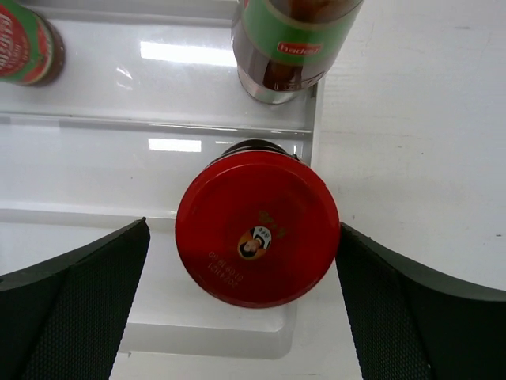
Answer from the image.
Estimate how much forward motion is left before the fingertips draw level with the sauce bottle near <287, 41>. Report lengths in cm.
~2.2 centimeters
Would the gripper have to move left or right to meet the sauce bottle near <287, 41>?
right
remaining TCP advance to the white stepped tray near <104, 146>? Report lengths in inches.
~4.1 inches
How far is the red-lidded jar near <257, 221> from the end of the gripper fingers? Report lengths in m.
~0.030 meters
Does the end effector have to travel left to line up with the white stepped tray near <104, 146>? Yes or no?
yes
